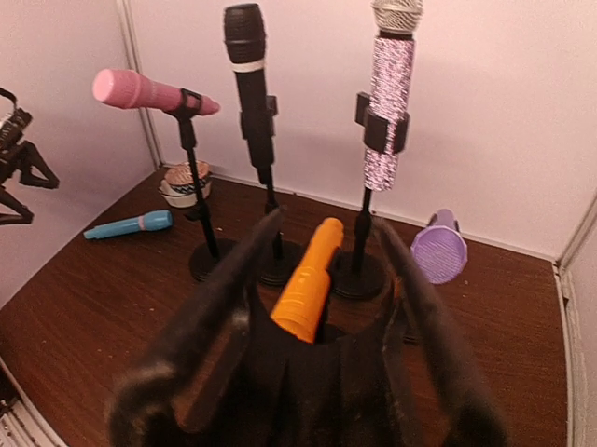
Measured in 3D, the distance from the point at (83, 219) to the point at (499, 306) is 102.1 centimetres.
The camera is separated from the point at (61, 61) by 54.6 centimetres.
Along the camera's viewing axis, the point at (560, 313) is 46.1 centimetres out.
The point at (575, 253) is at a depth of 53.6 centimetres.
